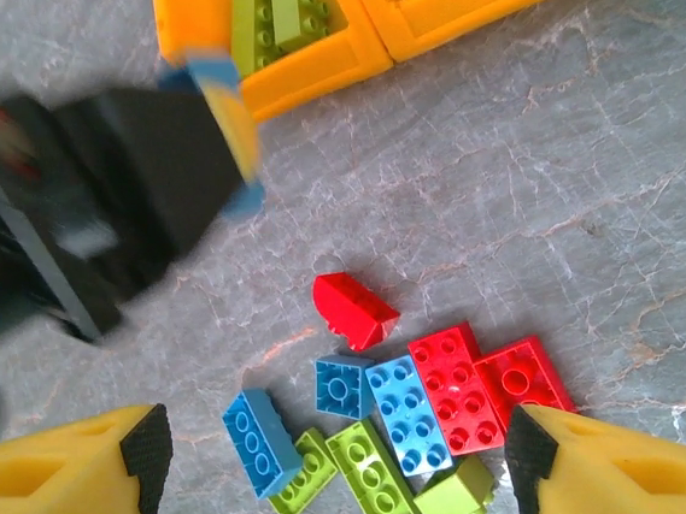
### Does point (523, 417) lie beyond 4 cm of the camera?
yes

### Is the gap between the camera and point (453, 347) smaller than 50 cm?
yes

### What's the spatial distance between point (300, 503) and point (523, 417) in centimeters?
28.0 cm

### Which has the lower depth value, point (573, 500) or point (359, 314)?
point (573, 500)

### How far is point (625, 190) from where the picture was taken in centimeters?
22.5 cm

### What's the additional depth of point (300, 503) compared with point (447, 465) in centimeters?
6.5 cm

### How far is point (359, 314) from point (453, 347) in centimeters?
5.4 cm

